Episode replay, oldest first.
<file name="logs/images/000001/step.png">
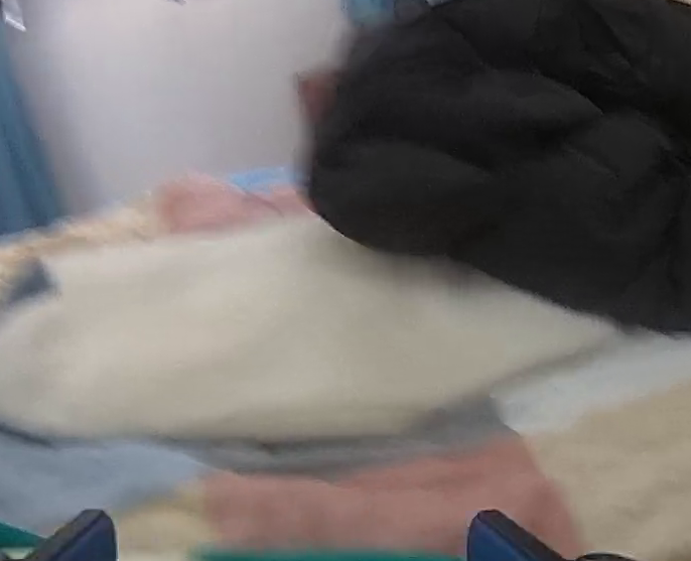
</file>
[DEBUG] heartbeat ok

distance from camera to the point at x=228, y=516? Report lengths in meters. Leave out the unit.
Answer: 0.394
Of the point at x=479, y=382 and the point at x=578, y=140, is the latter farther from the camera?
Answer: yes
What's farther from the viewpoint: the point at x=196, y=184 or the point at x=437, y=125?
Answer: point at x=196, y=184
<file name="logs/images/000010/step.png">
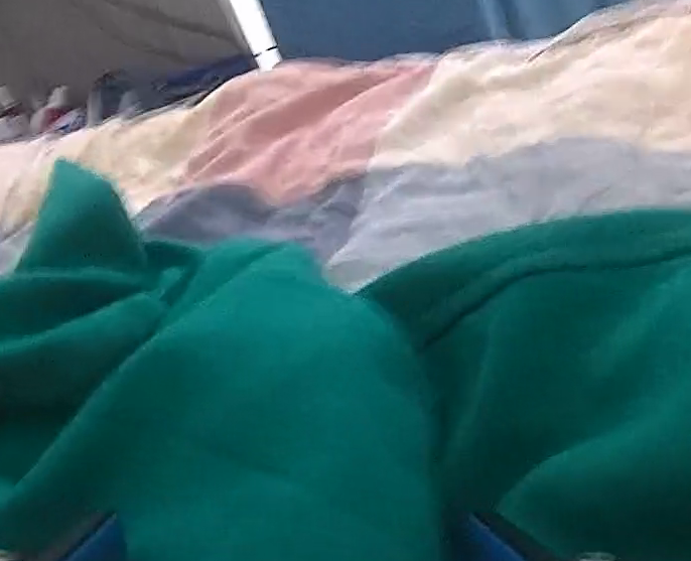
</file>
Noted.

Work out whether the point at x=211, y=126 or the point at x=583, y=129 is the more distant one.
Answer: point at x=211, y=126
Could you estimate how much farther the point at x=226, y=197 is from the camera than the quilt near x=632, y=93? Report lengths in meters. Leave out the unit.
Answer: 0.093
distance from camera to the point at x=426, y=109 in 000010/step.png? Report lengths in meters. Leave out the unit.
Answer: 0.476
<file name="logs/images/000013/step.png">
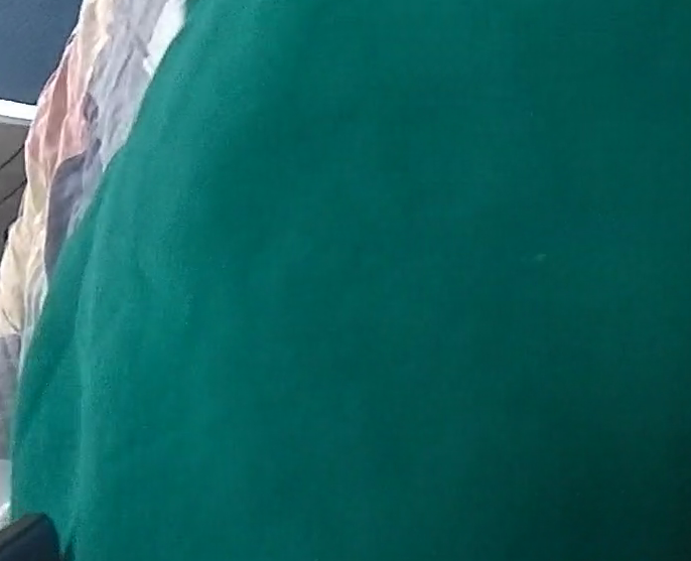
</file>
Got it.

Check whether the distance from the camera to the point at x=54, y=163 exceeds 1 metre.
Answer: no
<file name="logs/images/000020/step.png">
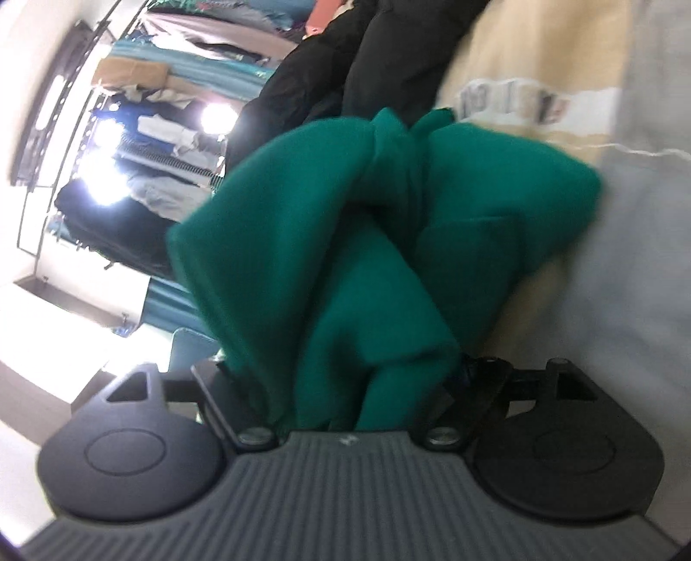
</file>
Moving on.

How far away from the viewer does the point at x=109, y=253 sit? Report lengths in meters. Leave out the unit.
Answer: 1.193
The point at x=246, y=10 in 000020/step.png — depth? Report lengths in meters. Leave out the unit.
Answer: 1.101
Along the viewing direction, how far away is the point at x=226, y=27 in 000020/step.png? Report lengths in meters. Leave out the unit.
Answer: 1.065
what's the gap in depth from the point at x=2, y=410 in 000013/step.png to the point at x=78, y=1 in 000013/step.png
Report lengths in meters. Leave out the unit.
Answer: 0.544
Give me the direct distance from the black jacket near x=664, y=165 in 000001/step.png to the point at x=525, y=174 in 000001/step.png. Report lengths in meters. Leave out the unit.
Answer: 0.130
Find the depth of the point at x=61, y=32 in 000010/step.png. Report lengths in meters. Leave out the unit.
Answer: 1.342
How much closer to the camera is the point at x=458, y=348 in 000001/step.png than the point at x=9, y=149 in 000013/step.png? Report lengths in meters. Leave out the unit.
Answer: 1.000
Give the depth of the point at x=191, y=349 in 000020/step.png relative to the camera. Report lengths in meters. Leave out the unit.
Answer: 1.485
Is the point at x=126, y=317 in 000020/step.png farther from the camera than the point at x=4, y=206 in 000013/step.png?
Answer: yes
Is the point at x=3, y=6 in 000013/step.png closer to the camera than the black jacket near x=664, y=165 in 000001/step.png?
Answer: no
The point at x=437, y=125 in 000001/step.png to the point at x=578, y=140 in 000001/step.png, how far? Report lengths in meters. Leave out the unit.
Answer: 0.110
